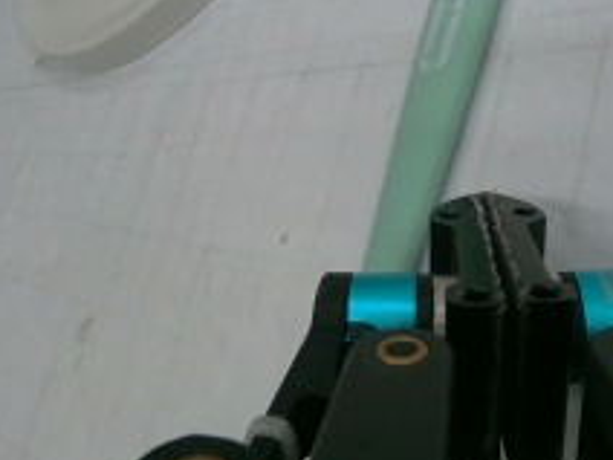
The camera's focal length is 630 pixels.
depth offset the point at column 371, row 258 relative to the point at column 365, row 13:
-3.7 centimetres.
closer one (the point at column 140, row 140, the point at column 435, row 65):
The point at column 435, row 65.
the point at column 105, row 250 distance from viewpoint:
20.5 centimetres.
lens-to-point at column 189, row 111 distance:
19.3 centimetres.
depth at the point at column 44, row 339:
21.5 centimetres.
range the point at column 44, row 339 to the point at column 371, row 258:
14.2 centimetres.
